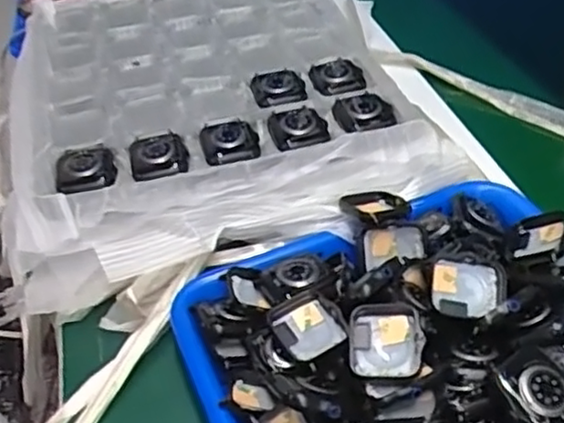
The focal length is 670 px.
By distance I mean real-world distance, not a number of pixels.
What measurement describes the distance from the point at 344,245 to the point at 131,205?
13.9 centimetres

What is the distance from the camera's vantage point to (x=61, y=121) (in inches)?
19.97

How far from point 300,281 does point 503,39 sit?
0.800 meters

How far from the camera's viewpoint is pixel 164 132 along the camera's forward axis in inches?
18.82

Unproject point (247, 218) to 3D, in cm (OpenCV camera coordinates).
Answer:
(-2.3, 0.5, 45.6)

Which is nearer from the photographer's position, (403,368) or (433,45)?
(403,368)

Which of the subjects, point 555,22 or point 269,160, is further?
point 555,22

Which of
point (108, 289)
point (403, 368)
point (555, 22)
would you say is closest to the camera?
point (403, 368)

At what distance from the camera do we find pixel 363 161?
458 millimetres

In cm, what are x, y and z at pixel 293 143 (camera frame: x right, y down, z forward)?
(0.8, -4.7, 46.2)

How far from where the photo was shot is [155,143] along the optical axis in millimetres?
461

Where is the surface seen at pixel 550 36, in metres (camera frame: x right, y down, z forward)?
(0.418, -0.273, 1.055)

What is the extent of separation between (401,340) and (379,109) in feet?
0.610

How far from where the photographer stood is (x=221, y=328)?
39.1 cm

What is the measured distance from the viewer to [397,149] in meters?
0.459

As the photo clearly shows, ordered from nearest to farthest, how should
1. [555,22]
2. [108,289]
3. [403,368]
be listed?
[403,368] < [108,289] < [555,22]

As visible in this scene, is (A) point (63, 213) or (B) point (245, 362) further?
(A) point (63, 213)

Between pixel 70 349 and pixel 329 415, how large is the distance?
0.654ft

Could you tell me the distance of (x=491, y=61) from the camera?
1089mm

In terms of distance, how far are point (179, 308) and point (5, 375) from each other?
77.8 cm

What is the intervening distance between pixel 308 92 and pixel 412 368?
0.240 meters

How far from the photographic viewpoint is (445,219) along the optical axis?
17.16 inches

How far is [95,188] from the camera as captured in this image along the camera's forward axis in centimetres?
43.8
